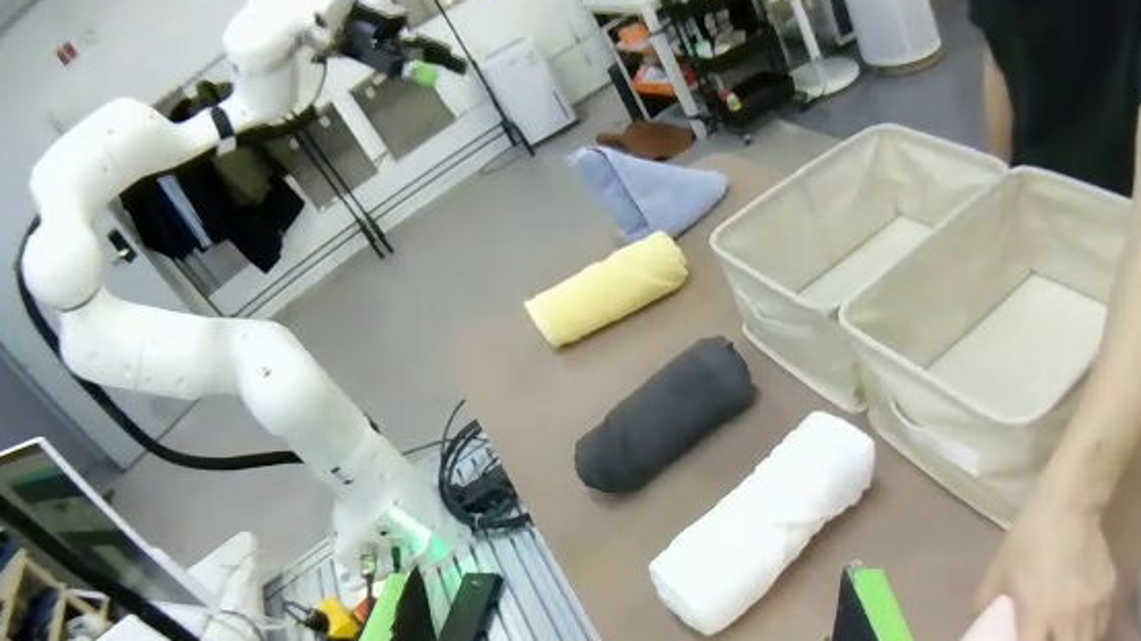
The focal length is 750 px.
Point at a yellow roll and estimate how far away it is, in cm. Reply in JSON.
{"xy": [643, 273], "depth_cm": 96.9}
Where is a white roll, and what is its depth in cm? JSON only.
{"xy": [734, 551], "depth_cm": 59.7}
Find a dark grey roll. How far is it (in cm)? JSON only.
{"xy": [703, 388], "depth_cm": 76.4}
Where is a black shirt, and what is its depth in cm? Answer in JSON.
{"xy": [1109, 7], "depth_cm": 52.7}
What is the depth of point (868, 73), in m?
3.158
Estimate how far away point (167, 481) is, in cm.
334.3
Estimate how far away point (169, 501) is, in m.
3.150
